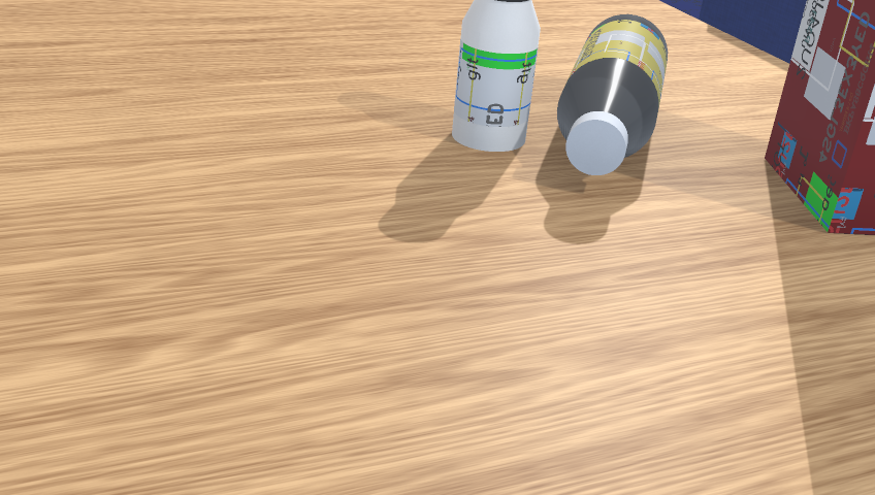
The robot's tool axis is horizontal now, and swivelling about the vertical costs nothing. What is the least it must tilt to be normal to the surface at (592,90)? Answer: 56°
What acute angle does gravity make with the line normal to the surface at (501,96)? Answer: 90°
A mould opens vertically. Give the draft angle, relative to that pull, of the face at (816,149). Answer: 0°
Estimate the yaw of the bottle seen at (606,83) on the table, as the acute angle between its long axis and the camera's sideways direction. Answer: 75°
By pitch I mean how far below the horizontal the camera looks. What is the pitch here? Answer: 29°
